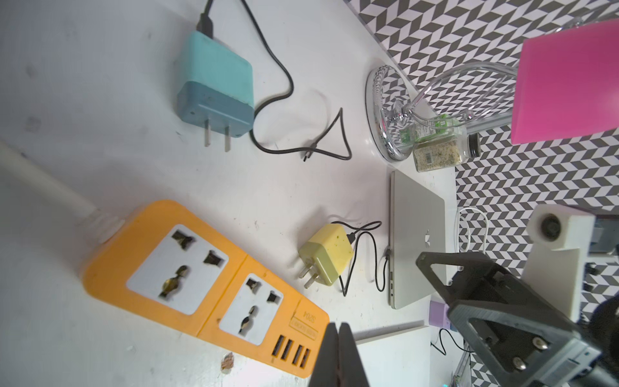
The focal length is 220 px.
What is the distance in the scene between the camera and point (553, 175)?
67.7cm

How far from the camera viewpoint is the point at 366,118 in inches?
14.13

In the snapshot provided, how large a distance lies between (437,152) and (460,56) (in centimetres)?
23.2

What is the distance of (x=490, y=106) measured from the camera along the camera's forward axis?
71.3 cm

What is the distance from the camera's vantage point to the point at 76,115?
0.116 meters

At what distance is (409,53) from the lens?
18.93 inches

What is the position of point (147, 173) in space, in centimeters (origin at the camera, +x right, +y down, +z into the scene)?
(-11.2, -1.8, 13.7)

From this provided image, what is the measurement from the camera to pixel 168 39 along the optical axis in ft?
0.497

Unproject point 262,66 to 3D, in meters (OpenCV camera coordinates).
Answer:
(-0.060, -0.125, 0.210)

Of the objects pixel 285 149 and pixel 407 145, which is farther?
pixel 407 145

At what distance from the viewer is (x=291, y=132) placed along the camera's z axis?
232mm

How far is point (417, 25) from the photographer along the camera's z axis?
41.3 centimetres

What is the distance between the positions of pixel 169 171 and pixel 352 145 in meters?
0.237

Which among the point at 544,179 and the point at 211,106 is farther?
the point at 544,179

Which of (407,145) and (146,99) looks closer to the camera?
(146,99)

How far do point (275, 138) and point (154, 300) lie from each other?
0.155m

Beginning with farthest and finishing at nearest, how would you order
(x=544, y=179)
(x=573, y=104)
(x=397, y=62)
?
(x=544, y=179), (x=397, y=62), (x=573, y=104)

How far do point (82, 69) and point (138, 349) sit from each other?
0.152 meters

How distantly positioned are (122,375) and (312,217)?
177mm

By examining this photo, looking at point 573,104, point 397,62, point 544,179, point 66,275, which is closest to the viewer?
point 66,275

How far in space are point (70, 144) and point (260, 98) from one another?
13.4 centimetres

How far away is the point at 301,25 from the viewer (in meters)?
0.258

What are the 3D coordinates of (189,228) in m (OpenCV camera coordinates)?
(-0.078, 0.013, 0.125)
